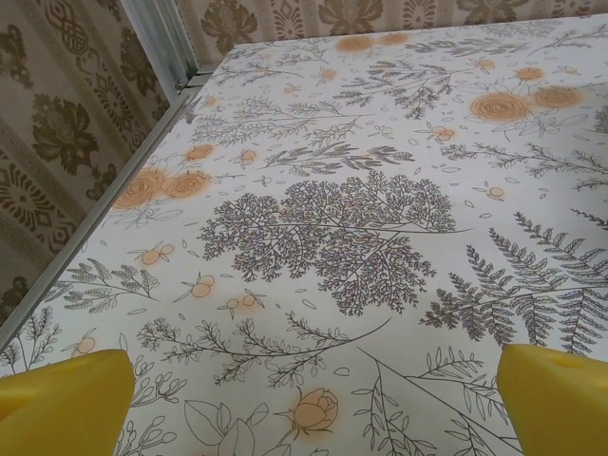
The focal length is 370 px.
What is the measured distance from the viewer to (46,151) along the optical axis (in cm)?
31.4

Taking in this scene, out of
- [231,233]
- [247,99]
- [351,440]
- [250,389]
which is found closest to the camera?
[351,440]

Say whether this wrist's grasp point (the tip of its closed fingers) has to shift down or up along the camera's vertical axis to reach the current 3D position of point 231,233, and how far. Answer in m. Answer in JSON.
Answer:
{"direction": "up", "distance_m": 0.031}

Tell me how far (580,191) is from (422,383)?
0.15 metres

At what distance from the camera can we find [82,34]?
345mm

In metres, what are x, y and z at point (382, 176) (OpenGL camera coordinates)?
(0.050, 0.035, -0.248)

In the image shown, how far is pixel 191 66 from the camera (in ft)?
1.53

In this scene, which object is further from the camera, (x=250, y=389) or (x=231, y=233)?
(x=231, y=233)

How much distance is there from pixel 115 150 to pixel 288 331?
12.24 inches

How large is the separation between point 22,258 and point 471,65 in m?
0.41

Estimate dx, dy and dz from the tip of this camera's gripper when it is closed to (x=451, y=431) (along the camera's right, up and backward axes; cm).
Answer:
(5.5, -4.5, -5.0)

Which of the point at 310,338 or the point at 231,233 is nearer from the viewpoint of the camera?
the point at 310,338

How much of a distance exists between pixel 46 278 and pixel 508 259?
1.112 feet

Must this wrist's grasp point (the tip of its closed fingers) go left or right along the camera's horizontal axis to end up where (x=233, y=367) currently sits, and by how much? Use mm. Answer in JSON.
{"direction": "left", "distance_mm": 37}

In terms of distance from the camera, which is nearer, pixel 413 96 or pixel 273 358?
pixel 273 358

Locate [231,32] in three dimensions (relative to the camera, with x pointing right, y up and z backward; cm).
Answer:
(-9.0, 23.3, -43.7)

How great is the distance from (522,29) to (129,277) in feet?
1.33

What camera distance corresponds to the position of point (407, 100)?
304 millimetres

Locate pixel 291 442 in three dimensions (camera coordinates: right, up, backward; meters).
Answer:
(-0.007, -0.088, -0.151)

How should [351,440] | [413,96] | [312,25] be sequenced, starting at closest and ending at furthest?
[351,440], [413,96], [312,25]

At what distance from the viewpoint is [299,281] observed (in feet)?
0.67

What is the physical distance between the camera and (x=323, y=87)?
13.40 inches

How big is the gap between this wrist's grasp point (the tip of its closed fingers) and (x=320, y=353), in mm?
84

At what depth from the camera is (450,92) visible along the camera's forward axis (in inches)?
11.83

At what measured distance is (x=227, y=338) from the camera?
0.614 feet

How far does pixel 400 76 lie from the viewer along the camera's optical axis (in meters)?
0.33

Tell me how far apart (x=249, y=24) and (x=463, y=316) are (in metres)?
0.40
